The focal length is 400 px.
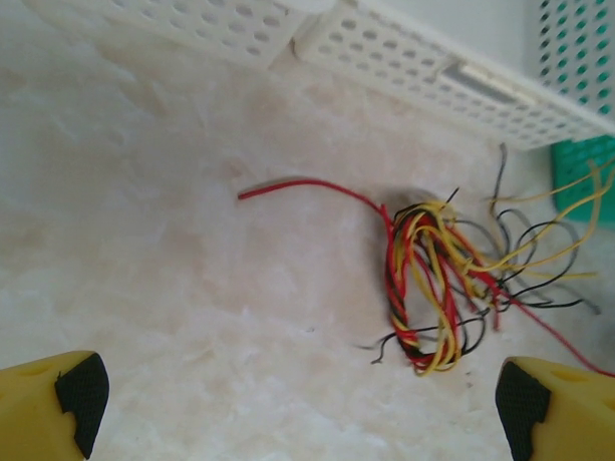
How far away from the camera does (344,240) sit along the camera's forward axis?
0.885ft

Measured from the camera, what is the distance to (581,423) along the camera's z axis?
0.226 feet

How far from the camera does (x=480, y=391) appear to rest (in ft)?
1.001

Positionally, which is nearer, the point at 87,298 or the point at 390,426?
the point at 87,298

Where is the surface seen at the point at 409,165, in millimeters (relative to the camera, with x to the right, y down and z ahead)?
(78, -50, 305)

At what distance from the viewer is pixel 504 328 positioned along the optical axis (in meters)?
0.326

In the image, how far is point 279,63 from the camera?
0.871ft

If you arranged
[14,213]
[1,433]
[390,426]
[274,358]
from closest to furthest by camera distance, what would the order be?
1. [1,433]
2. [14,213]
3. [274,358]
4. [390,426]

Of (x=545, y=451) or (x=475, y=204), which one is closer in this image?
(x=545, y=451)

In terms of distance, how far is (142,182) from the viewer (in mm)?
217

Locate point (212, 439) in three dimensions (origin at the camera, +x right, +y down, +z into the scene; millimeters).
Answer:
(-52, 115, 214)

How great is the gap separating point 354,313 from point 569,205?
24.2 centimetres

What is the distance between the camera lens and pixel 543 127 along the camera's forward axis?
309mm

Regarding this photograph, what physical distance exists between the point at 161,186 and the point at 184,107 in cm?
5.1

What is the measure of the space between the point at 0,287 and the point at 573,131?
0.387 m

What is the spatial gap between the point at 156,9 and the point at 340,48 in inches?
4.36

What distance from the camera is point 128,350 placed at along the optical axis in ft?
0.663
